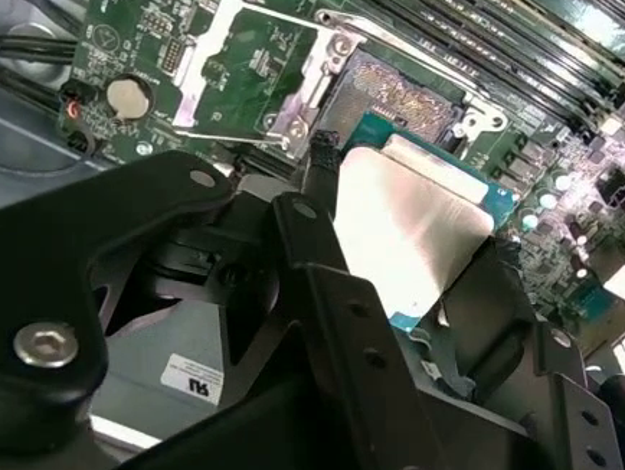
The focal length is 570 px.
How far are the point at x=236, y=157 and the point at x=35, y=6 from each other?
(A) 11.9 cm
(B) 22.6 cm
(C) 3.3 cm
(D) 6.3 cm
(A) 11.9 cm
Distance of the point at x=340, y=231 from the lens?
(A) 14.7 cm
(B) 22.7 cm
(A) 14.7 cm
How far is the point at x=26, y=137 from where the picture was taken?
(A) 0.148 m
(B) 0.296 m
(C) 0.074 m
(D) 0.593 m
(B) 0.296 m
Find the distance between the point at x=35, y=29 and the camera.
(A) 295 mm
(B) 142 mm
(A) 295 mm
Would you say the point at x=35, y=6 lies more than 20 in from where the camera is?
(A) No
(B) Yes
(A) No
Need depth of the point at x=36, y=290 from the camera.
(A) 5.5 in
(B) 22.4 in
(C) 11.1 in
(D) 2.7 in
(D) 2.7 in
